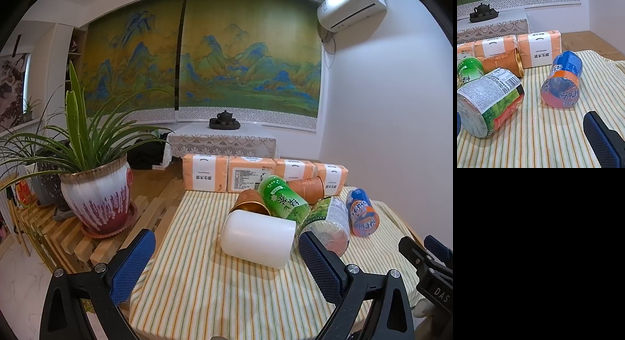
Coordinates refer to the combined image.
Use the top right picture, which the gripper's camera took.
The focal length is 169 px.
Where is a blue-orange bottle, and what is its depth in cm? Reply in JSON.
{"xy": [563, 81], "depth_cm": 27.2}
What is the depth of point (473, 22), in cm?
130.3
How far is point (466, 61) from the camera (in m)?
0.39
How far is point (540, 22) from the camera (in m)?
1.80
